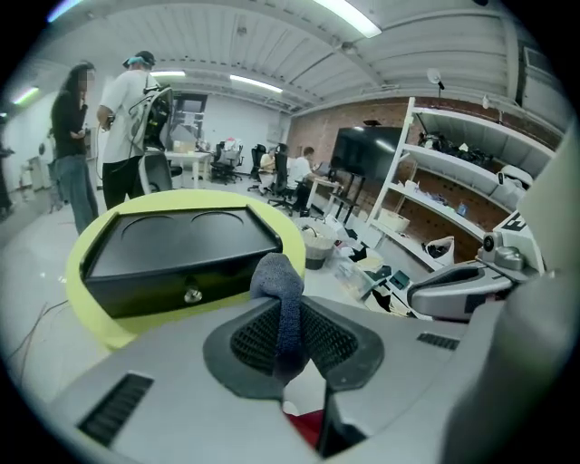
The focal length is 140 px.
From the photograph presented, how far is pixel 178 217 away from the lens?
0.636ft

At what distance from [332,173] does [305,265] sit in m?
2.037

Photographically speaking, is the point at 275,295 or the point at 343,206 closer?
the point at 275,295

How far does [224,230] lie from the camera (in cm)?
19.9

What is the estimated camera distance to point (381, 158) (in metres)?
1.458

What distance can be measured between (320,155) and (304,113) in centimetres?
196.5

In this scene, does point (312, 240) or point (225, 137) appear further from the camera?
point (225, 137)

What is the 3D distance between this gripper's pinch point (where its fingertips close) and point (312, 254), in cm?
119.5

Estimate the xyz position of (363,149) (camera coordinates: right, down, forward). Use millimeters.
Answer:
(1079, -1167, 1669)

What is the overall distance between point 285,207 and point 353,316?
9.070ft

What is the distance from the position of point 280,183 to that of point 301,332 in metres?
2.320

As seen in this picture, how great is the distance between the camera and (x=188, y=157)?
1.433 metres

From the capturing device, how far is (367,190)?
2.130m

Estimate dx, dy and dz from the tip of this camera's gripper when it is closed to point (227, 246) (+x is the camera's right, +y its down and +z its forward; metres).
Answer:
(-0.088, -0.032, 0.062)

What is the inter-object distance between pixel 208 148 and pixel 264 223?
134.85 inches

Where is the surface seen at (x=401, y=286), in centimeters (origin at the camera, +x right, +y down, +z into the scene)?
(112.1, 56.3, 108.2)

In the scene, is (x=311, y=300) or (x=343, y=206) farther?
(x=343, y=206)

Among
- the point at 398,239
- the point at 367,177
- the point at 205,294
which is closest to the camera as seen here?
the point at 205,294

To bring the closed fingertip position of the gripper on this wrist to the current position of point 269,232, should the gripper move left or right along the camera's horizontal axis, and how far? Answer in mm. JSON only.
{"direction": "left", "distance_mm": 37}

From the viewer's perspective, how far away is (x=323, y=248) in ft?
4.091

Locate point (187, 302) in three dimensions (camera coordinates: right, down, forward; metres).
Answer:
(-0.128, 0.091, 0.139)

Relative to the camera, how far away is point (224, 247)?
167 millimetres

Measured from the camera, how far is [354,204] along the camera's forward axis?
1884 millimetres

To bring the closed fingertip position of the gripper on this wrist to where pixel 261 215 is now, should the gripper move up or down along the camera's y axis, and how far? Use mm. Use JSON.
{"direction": "up", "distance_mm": 104}

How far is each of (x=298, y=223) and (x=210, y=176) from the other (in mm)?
3432

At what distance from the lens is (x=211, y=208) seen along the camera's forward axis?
24.4cm

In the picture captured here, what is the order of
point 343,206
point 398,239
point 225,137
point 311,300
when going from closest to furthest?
point 311,300 → point 398,239 → point 343,206 → point 225,137
